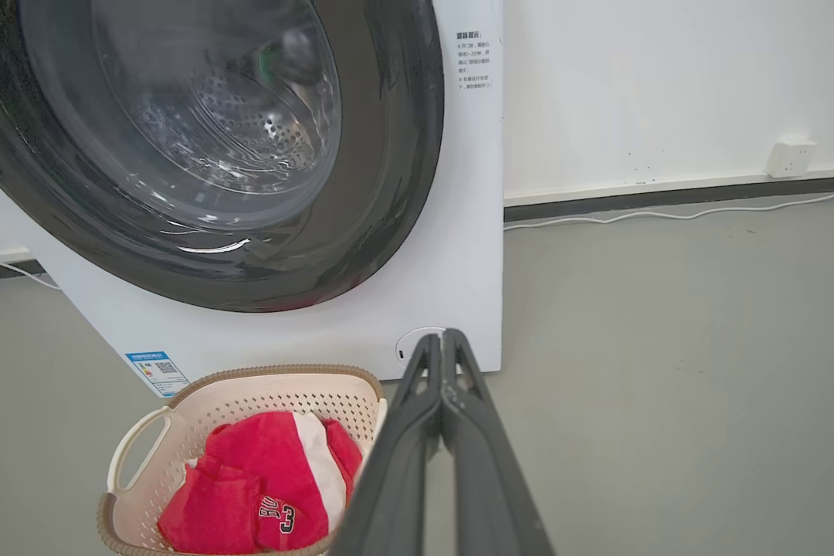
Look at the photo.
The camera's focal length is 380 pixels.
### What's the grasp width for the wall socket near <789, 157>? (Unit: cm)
8.8 cm

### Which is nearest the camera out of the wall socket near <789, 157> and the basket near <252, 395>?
The basket

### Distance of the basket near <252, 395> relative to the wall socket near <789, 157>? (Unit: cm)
113.1 cm

